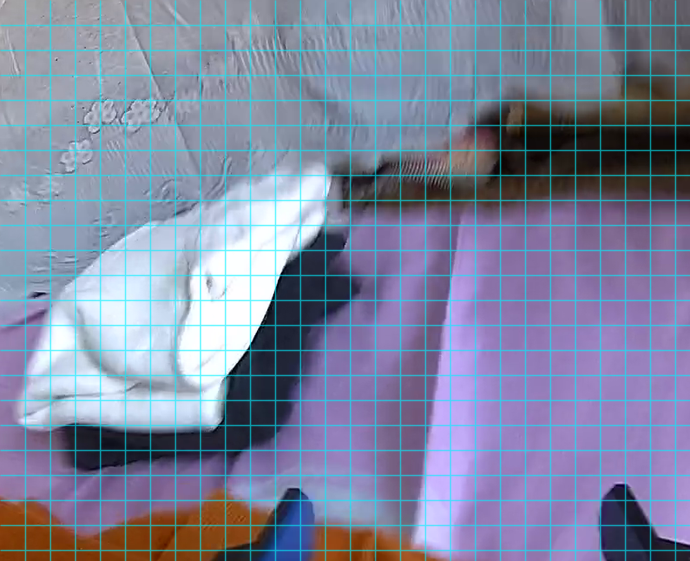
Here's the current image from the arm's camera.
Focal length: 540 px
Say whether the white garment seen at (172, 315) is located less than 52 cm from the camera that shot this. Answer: yes
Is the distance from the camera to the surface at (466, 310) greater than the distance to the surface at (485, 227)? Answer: no
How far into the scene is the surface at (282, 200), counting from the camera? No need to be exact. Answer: approx. 37 cm
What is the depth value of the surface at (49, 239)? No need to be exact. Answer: approx. 65 cm
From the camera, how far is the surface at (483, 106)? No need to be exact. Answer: approx. 48 cm
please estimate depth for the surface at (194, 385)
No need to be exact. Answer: approx. 27 cm
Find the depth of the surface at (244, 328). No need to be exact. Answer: approx. 30 cm
